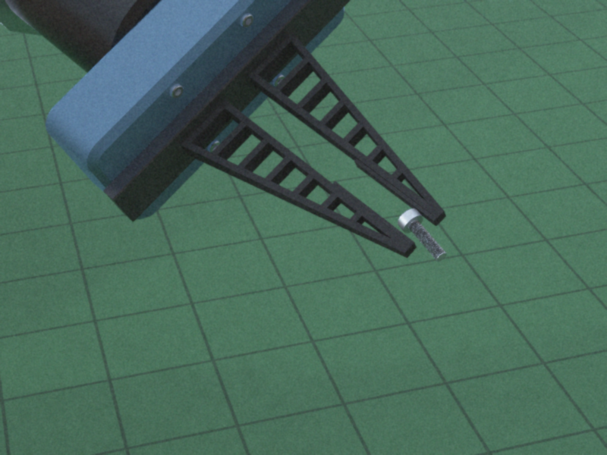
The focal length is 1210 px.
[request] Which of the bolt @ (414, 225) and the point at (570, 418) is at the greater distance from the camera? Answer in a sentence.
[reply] The point at (570, 418) is further away.
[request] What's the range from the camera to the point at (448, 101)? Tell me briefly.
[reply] 84.6 cm.
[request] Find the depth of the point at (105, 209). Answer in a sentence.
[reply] The point at (105, 209) sits about 72.8 cm away.
